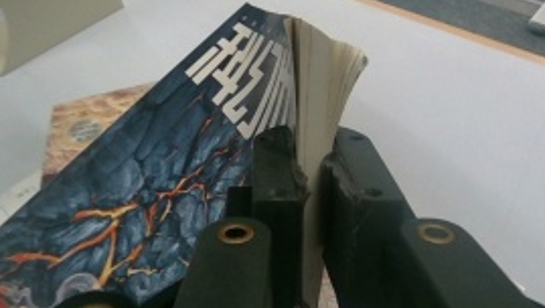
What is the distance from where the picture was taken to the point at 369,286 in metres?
0.079

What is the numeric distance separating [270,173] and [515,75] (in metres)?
0.329

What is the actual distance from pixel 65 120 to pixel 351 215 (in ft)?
0.907

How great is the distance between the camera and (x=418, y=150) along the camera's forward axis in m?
0.298

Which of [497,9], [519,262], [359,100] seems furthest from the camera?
[497,9]

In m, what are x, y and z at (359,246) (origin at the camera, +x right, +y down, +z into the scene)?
(0.015, 0.016, 0.077)

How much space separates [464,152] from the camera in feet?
0.969

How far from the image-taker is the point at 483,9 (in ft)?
5.057

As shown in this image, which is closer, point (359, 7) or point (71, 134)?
point (71, 134)

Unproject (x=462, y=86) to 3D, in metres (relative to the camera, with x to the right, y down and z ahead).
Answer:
(0.147, -0.053, 0.339)

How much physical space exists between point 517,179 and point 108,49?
344 millimetres

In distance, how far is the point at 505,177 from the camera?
0.921 feet

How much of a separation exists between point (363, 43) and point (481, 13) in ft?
4.506

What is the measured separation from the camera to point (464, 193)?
10.82 inches

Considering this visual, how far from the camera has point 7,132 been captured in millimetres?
331

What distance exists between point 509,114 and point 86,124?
29.9 centimetres

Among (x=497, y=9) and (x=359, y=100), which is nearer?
(x=359, y=100)

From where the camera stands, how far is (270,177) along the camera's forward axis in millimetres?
83

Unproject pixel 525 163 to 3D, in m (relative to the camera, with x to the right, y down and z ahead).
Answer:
(0.165, 0.006, 0.287)

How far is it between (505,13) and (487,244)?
1539 mm

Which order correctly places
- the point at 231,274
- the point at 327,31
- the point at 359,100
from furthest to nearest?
the point at 327,31, the point at 359,100, the point at 231,274

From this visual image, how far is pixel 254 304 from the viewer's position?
0.184 feet

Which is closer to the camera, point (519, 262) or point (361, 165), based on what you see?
point (361, 165)
